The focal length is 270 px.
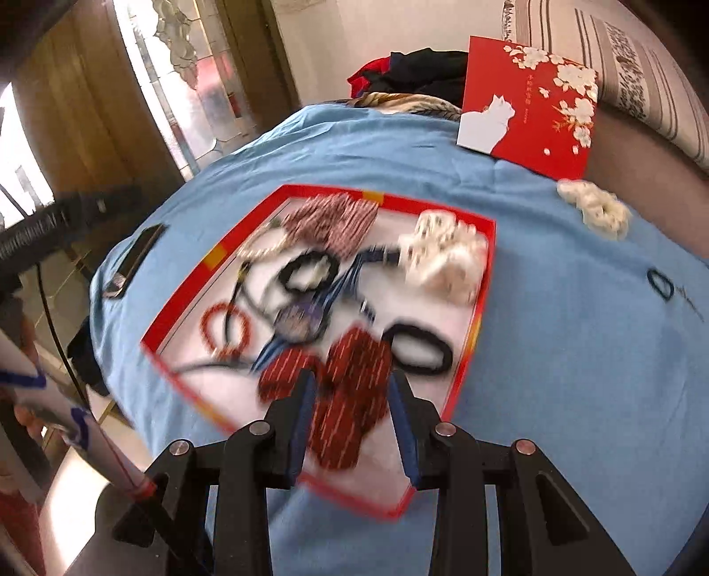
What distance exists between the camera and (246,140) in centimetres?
88.2

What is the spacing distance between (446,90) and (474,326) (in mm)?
608

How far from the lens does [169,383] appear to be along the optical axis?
205mm

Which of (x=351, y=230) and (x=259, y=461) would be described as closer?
(x=259, y=461)

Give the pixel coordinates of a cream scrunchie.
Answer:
(596,213)

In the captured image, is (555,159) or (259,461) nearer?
(259,461)

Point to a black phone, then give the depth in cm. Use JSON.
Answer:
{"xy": [135, 257], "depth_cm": 34.4}

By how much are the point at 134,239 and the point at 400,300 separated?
0.538 metres

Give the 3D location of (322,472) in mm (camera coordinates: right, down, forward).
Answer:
(-18, 106, 148)

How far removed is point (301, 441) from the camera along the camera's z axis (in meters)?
0.079

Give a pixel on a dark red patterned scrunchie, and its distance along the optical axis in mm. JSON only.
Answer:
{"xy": [355, 399], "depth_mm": 136}

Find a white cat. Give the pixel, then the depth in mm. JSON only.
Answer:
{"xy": [487, 127], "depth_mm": 345}

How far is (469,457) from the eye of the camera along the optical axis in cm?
6.2

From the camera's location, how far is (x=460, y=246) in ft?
0.622

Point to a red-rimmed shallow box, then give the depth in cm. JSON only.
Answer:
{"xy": [483, 284], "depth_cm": 19.1}

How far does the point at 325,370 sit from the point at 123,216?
93.7 centimetres

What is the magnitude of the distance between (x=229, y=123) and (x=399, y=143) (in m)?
0.761

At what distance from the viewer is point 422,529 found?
11.6 cm

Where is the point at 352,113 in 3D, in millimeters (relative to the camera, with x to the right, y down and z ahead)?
(6, -441, 520)

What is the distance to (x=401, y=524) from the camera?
4.76 inches

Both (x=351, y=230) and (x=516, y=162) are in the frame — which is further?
(x=516, y=162)

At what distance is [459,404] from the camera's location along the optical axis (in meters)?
0.164
